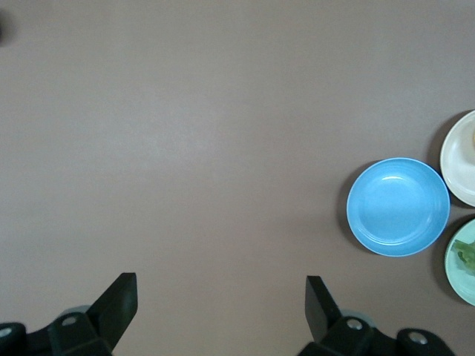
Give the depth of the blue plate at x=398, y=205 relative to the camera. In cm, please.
About 57.9 cm

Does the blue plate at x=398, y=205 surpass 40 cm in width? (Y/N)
N

